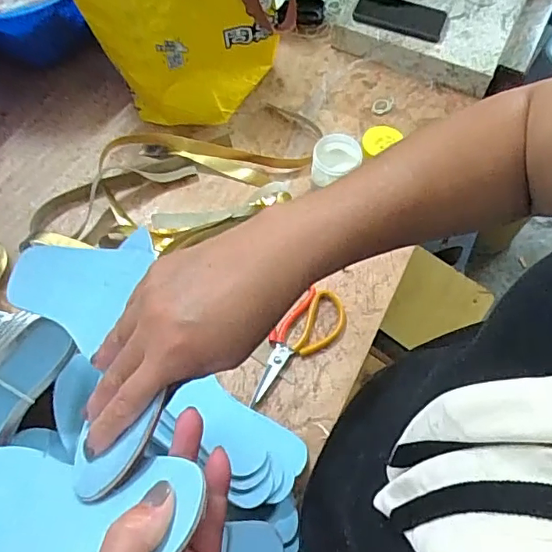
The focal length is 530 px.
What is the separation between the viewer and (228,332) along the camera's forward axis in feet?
0.954

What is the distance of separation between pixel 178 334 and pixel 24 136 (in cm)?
74.5

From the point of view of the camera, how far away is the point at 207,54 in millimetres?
817

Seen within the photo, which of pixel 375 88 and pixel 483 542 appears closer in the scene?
pixel 483 542

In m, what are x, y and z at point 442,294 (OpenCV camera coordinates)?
(0.341, 0.037, 1.064)

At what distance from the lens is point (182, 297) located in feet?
0.968

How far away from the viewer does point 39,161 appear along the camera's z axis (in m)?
0.876

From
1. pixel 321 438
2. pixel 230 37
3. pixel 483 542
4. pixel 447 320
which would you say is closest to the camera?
pixel 483 542

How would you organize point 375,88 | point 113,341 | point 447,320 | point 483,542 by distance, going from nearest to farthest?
point 483,542 < point 113,341 < point 375,88 < point 447,320

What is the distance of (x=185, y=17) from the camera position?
0.766 meters

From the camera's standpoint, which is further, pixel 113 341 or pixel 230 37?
pixel 230 37

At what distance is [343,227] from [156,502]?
0.574 ft

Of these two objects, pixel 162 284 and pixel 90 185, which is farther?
pixel 90 185

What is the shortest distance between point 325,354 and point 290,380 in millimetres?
59

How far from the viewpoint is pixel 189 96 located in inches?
33.04

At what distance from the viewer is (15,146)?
0.874 meters

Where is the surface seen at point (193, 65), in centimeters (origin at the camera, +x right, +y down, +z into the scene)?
(-12.6, -32.5, 81.4)

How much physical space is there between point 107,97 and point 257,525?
0.750 m

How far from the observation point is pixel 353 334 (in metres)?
0.725

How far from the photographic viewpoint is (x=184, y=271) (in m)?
0.306

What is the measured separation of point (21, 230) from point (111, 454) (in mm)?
604

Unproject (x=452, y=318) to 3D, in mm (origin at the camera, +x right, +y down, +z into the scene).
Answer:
(363, 87, 1065)

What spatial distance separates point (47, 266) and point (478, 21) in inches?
34.00
